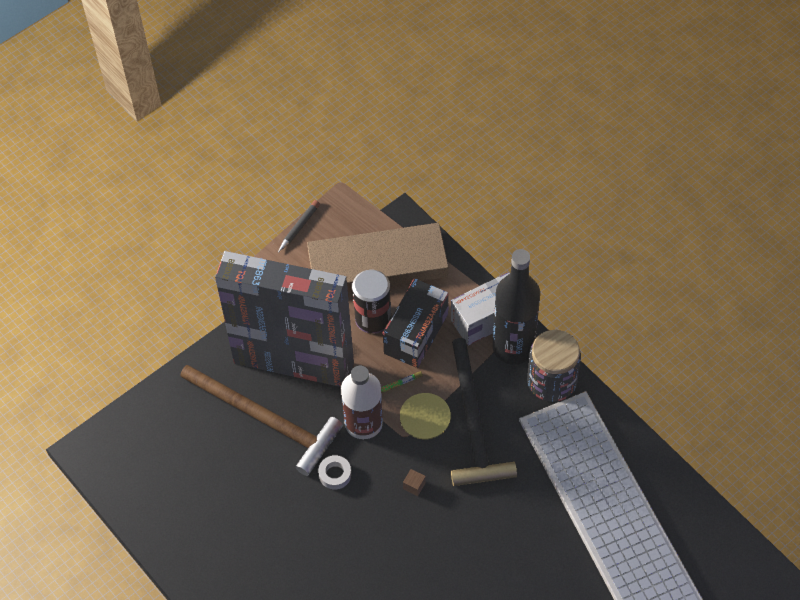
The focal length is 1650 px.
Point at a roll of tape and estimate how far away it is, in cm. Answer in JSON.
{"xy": [332, 463], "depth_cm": 284.3}
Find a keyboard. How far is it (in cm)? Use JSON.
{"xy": [606, 503], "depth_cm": 279.1}
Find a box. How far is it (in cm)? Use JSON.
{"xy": [415, 323], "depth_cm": 290.6}
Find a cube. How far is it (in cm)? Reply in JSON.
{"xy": [414, 482], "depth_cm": 280.5}
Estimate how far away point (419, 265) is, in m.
3.018
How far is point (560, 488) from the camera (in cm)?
281.0
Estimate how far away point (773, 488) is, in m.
3.740
